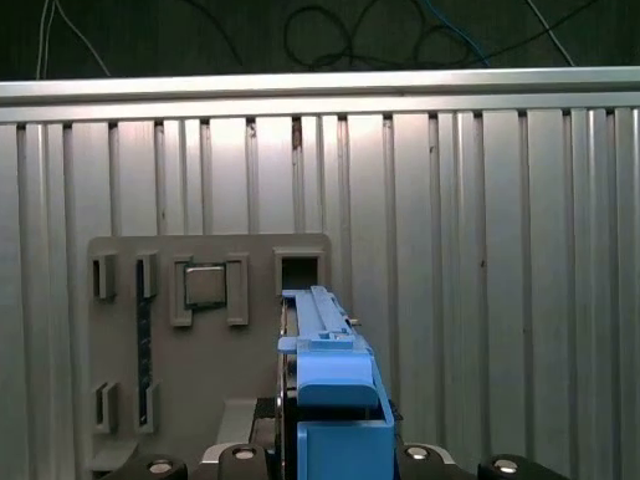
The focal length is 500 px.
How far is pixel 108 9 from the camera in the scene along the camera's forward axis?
4.006ft

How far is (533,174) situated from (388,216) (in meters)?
0.135

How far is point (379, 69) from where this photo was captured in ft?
4.186

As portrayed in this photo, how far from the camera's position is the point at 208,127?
1.399 ft

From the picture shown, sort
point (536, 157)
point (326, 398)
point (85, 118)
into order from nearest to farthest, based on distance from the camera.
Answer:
point (326, 398) < point (85, 118) < point (536, 157)

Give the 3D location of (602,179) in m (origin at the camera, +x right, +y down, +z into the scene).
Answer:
(0.250, -0.054, 0.451)

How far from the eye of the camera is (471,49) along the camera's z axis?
4.240 feet

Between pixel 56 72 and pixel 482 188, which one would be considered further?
pixel 56 72

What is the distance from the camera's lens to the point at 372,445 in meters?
0.111

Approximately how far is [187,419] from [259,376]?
0.240 ft

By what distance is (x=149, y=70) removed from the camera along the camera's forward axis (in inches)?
48.56

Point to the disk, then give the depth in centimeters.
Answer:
(323, 356), 12.2 centimeters

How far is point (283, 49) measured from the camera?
4.114 feet

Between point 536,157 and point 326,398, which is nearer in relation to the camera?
point 326,398

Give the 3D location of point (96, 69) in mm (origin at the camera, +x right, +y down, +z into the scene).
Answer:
(-577, -442, 1225)

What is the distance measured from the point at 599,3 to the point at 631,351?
1214 millimetres

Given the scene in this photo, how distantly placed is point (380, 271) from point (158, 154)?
22.0cm

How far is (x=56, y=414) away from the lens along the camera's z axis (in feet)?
1.370
